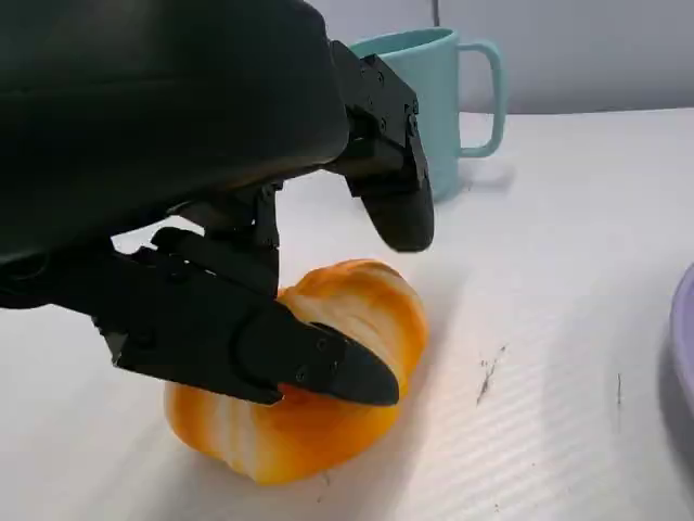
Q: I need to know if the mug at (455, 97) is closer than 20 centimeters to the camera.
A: no
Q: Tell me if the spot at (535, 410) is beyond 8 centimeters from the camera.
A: yes
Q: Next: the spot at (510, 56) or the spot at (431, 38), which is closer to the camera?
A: the spot at (431, 38)
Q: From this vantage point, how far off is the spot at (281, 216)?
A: approx. 32.9 centimeters
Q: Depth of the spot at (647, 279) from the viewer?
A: approx. 19.9 centimeters
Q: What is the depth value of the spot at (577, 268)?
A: approx. 21.4 centimeters
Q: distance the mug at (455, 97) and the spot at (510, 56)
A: approx. 18.0 centimeters
